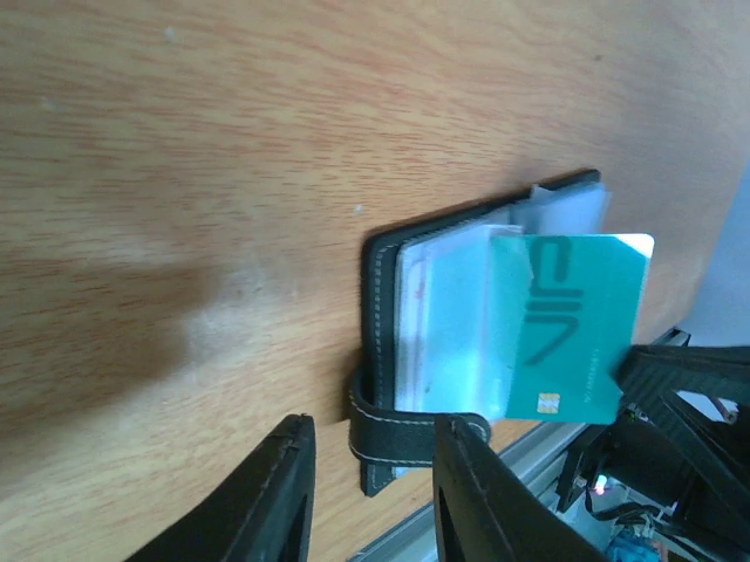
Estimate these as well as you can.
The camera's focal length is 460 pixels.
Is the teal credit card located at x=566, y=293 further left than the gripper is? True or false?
false
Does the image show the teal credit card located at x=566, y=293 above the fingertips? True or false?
true
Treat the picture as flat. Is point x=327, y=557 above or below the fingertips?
below
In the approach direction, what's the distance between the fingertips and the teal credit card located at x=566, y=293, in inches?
3.1in
